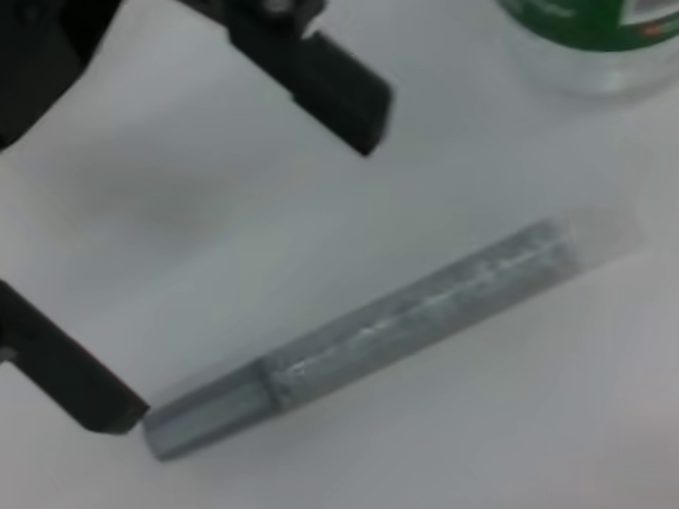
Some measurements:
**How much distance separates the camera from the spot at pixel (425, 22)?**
0.266 meters

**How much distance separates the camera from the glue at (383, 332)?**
0.228 meters

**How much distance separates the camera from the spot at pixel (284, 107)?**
0.264 meters

